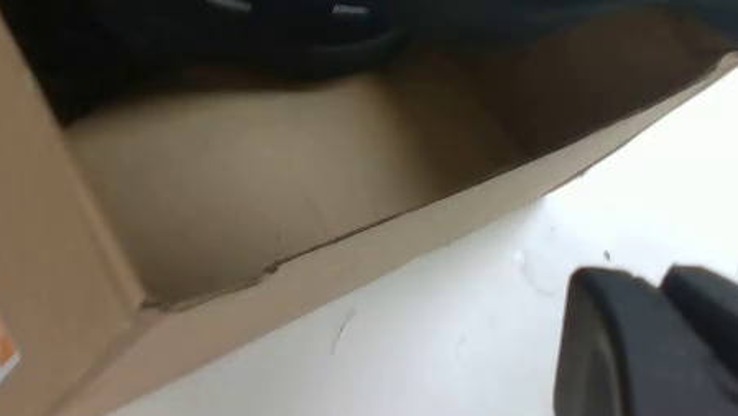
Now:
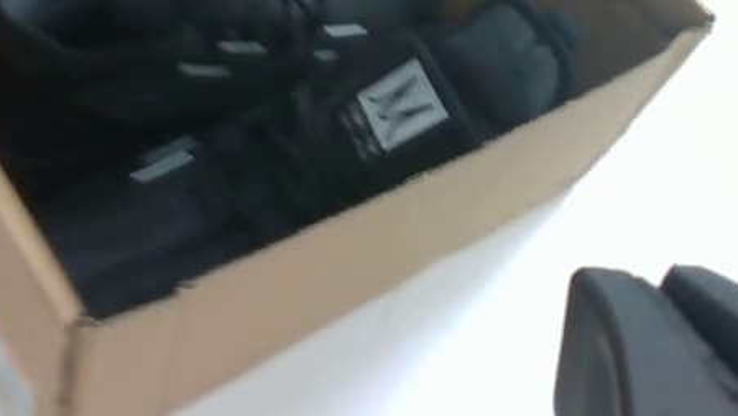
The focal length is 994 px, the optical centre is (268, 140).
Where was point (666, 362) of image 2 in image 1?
on the gripper
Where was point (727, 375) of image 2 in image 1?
on the gripper
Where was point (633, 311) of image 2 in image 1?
on the gripper
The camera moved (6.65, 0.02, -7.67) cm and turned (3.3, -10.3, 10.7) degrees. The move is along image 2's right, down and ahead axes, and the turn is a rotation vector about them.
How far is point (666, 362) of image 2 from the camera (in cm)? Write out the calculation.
Same point in image 1: it moves with the camera, so can't triangulate
Estimated depth ~ 8.7 cm
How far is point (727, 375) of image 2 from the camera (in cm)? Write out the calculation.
Same point in image 1: it moves with the camera, so can't triangulate
Estimated depth ~ 8.5 cm
